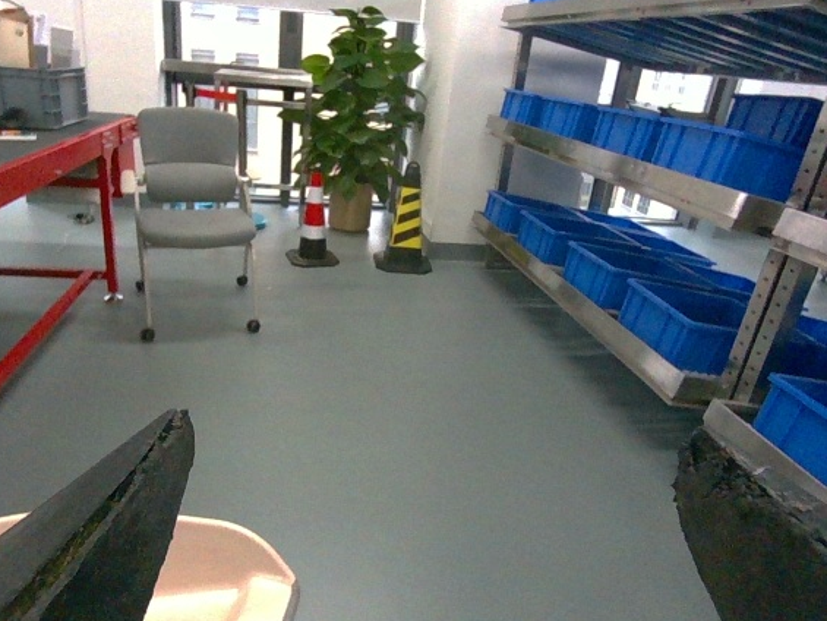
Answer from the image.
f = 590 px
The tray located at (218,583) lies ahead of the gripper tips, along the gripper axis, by 81 millimeters.
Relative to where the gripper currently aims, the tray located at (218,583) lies 75 millimeters to the left and 167 millimeters down.
